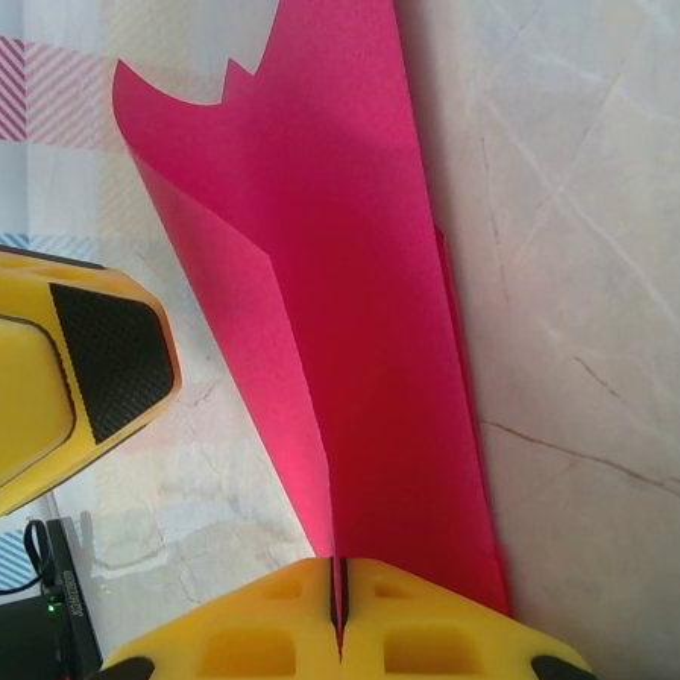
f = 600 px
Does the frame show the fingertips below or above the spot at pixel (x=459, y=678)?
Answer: above
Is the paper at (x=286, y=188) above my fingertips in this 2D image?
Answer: yes
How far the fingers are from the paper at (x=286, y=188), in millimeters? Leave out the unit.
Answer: 73
